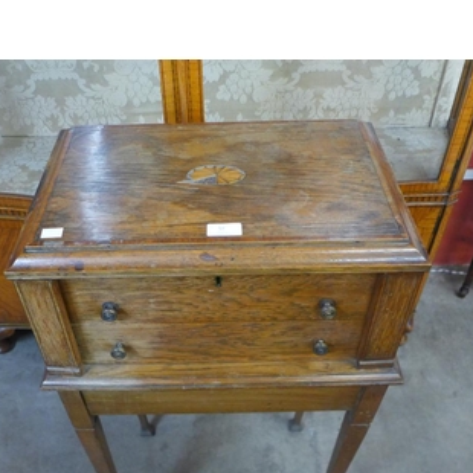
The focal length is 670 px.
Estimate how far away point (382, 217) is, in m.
0.792
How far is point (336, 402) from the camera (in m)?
0.926
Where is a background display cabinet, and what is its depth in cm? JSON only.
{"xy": [35, 101], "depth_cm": 118.7}
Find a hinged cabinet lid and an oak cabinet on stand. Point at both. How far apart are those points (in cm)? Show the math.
Hinged cabinet lid: pixel (218, 191), depth: about 83.5 cm
Oak cabinet on stand: pixel (220, 276), depth: about 77.7 cm
Offset in the image plane: about 11.0 cm
Depth offset = 83.5 - 77.7 = 5.8 cm
Total distance = sqrt(offset in the image plane^2 + depth offset^2) = sqrt(11.0^2 + 5.8^2) = 12.4 cm
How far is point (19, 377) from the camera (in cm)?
151.4
